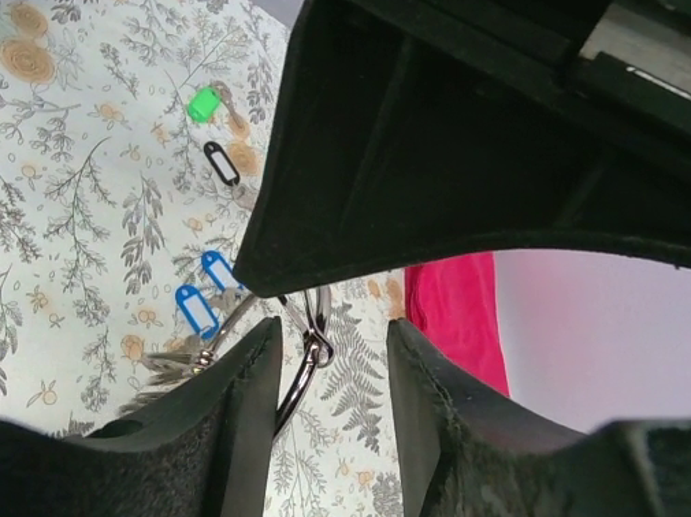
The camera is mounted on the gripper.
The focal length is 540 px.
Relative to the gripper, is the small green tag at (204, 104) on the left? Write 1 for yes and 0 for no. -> 1
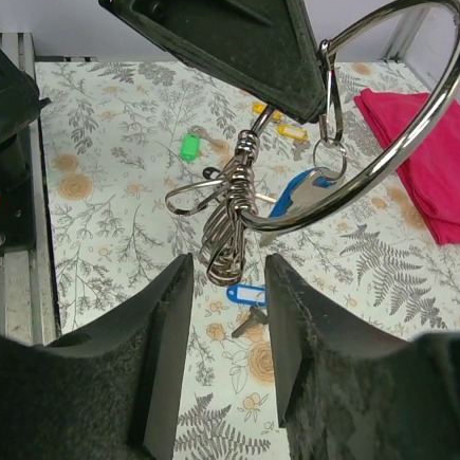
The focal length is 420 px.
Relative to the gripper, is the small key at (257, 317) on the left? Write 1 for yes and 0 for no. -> 0
